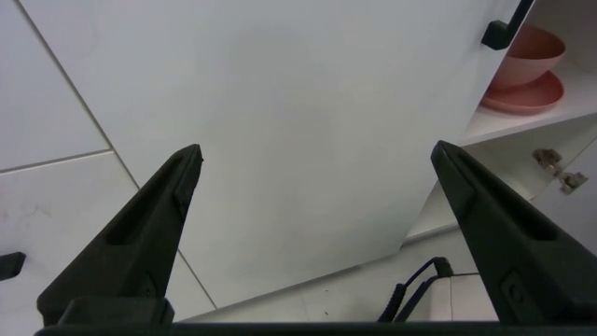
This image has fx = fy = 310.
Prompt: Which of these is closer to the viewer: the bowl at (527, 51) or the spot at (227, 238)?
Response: The spot at (227, 238)

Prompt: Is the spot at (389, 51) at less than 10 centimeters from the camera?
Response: No

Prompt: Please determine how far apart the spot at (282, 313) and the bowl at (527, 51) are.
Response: About 67.5 centimeters

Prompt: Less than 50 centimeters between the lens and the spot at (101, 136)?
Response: Yes

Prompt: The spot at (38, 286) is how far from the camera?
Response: About 31.8 centimeters

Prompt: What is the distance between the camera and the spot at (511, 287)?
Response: About 8.2 centimeters

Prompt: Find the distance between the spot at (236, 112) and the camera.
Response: About 23.1 centimeters

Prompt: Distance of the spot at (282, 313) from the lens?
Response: About 65.0 centimeters

